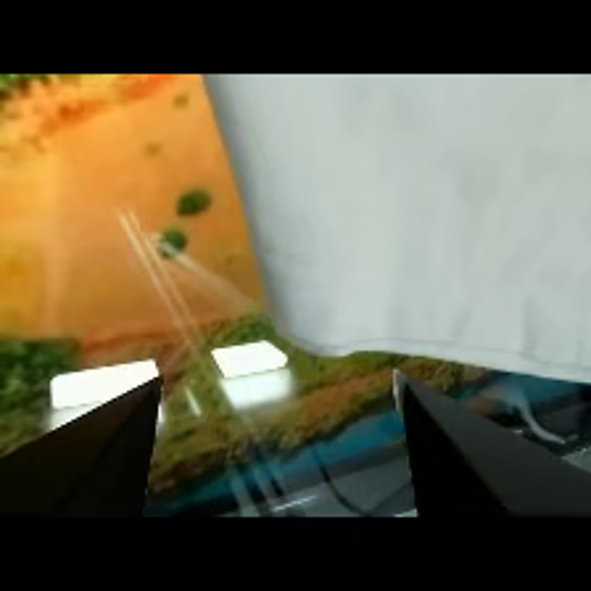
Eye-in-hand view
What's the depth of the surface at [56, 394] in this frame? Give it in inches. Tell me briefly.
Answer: The range from the camera to the surface at [56, 394] is 7.8 in.
